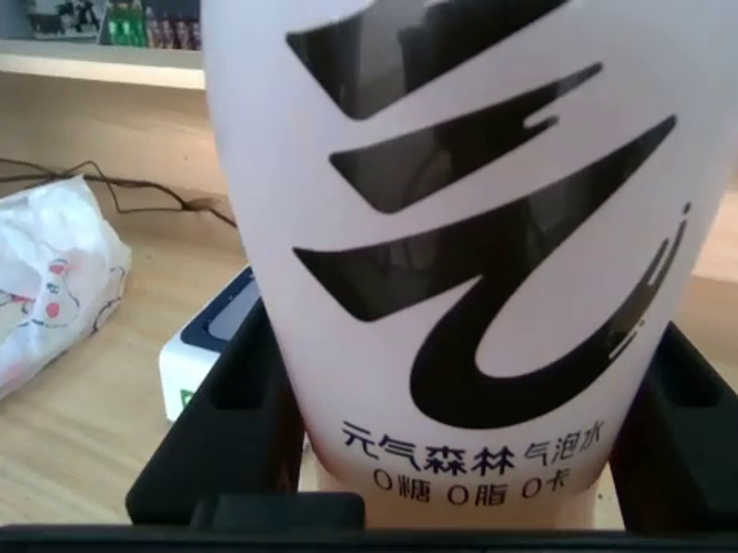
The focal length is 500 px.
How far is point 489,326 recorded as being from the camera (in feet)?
0.196

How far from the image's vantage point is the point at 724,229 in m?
0.448

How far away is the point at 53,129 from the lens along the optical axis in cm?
76.5

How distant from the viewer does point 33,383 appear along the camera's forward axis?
0.371 m

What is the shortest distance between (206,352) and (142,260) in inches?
10.75

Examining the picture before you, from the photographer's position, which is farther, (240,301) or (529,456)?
(240,301)

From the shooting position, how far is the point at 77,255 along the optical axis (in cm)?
42.5

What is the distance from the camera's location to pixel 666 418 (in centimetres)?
7.3

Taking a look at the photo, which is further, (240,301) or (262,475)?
(240,301)

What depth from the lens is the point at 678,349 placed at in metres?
0.086

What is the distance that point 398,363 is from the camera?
65 mm

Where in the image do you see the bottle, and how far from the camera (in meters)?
(482,231), 0.053 meters

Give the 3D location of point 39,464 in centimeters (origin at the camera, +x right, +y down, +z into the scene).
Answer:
(-19.1, 11.0, 30.7)

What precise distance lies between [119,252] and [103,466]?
220mm

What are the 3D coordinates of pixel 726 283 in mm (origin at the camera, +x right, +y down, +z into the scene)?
(354, 7, 466)

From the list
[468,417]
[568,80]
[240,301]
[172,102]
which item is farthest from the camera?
[172,102]

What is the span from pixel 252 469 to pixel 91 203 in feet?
1.583

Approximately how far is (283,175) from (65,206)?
0.503 metres
